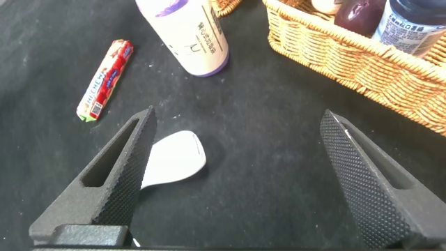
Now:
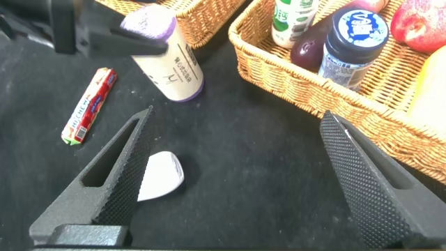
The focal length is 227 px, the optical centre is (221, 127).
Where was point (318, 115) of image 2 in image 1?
[365, 93]
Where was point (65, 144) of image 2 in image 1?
[80, 121]
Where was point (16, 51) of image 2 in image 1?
[31, 23]
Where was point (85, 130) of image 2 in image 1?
[100, 106]
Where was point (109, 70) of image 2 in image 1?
[125, 42]
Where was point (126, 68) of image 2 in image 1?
[143, 40]
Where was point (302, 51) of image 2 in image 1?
[351, 15]
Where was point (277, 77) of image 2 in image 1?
[319, 47]
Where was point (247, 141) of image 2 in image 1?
[278, 121]
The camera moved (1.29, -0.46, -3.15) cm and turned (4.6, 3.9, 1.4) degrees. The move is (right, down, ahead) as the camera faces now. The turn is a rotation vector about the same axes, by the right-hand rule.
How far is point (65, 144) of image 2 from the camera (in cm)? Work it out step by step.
Same point in image 1: (80, 121)
Lens distortion: small
Without the rotation = (80, 121) rotated by (-4.6, -3.9, -1.4) degrees = (57, 143)
Shift in x = 57 − 65 = -8 px, too small to triangulate
Depth ≈ 34.6 cm
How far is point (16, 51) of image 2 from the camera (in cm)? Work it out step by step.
Same point in image 1: (31, 23)
Lens distortion: small
Without the rotation = (31, 23) rotated by (-4.6, -3.9, -1.4) degrees = (8, 44)
Shift in x = 8 − 16 = -8 px, too small to triangulate
Depth ≈ 48.9 cm
